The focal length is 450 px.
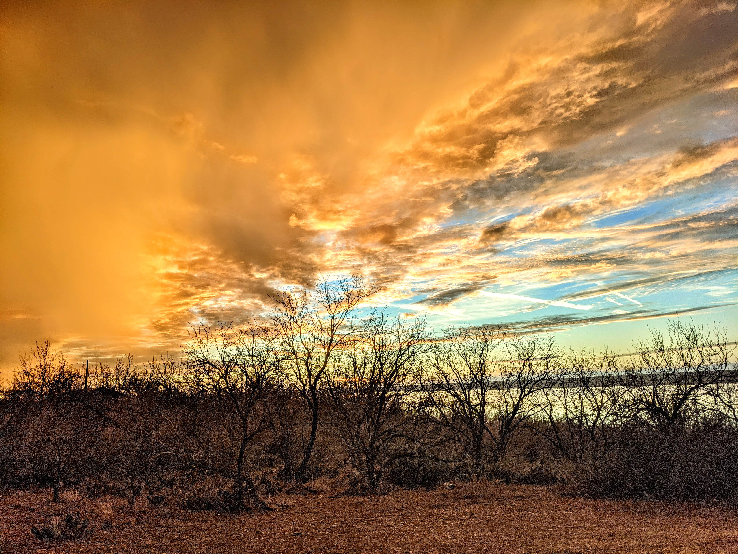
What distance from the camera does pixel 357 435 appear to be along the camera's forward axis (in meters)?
13.3

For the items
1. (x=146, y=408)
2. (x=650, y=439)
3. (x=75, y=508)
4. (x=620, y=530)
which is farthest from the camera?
(x=146, y=408)

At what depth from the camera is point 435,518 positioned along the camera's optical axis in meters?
9.76

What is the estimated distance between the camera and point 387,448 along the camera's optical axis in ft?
47.6

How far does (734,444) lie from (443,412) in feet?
28.6

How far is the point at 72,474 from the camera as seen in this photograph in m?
13.1

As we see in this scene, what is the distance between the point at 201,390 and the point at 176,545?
5805 mm

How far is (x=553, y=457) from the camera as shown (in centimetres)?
1622

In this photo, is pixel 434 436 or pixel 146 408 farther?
pixel 146 408

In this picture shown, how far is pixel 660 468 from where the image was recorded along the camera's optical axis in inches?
441

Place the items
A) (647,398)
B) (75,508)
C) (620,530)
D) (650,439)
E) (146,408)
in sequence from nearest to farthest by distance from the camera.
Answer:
(620,530)
(75,508)
(650,439)
(647,398)
(146,408)

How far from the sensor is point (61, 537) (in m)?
8.00

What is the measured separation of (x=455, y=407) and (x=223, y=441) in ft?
27.3

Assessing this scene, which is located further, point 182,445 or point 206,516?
point 182,445

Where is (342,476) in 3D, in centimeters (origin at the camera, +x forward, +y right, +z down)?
(1315, -77, 587)

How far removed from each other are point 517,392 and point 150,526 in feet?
42.3

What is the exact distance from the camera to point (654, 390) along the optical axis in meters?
14.9

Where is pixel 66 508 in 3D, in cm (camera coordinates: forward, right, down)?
(1009, -684, 522)

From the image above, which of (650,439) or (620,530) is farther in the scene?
(650,439)

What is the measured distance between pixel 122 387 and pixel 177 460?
40.0ft

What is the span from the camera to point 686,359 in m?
15.3

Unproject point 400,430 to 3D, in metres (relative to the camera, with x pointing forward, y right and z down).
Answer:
(16.33, 1.14, 5.62)

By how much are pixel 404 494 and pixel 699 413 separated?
9.23 m
